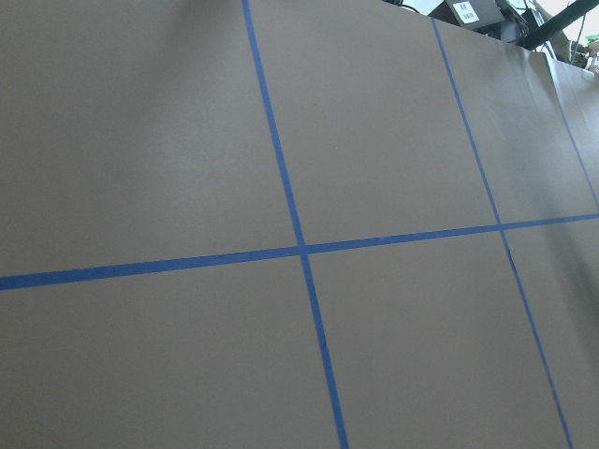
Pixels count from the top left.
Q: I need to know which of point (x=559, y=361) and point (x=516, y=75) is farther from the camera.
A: point (x=516, y=75)
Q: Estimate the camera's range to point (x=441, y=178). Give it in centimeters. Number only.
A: 65.1
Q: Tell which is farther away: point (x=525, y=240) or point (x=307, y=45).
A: point (x=525, y=240)
